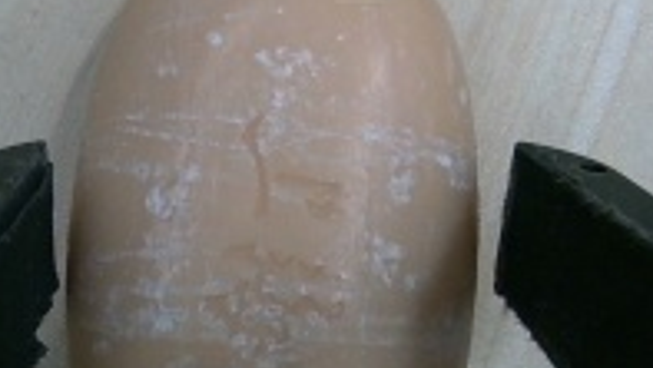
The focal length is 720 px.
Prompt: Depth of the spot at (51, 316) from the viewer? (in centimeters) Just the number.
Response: 9.6

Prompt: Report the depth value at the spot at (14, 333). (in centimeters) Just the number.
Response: 7.5

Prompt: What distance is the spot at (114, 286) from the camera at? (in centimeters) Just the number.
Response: 7.9

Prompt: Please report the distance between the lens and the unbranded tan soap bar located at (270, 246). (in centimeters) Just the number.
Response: 7.9

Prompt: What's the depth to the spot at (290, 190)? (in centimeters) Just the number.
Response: 8.0

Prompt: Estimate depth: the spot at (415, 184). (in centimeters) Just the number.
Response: 8.4

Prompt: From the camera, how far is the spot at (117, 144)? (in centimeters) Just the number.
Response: 8.2

